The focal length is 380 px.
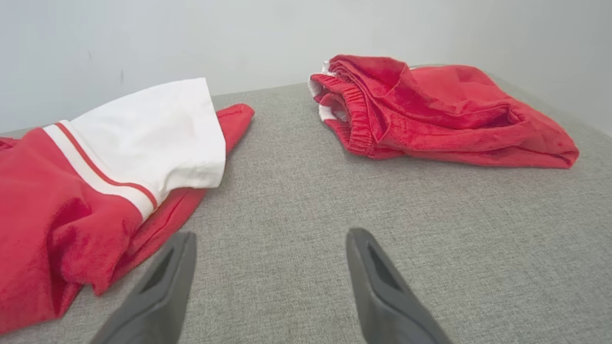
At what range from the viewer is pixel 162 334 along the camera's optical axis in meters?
0.078

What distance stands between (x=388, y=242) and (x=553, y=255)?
8.5 cm

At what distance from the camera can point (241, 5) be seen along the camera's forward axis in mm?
551

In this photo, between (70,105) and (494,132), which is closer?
(494,132)

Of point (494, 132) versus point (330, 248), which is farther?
point (494, 132)

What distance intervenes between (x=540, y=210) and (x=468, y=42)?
47.3 cm

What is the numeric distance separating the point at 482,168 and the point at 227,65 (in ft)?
1.404

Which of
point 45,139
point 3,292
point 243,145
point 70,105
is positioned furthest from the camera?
point 70,105

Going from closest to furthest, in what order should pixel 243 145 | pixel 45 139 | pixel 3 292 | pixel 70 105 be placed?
pixel 3 292 < pixel 45 139 < pixel 243 145 < pixel 70 105

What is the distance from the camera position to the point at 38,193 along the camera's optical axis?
0.185 metres

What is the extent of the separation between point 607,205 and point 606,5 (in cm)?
57.1

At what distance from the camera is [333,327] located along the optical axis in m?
0.164

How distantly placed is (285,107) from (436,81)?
0.141 m

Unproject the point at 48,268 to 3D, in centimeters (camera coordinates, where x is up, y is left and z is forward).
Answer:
(-4.6, 12.4, 16.8)

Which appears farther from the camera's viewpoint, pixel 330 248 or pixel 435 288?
pixel 330 248

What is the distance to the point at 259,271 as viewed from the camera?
0.632 feet

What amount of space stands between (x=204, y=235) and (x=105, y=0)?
1.479 feet

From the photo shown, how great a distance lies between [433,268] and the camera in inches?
7.52

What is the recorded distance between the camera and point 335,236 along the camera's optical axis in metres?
0.211

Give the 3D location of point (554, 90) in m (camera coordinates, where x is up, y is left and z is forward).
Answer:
(0.139, -0.431, 0.692)

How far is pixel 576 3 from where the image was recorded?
62.8cm

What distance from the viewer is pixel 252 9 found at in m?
0.556

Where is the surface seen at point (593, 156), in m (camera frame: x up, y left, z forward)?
(0.011, -0.209, 0.282)
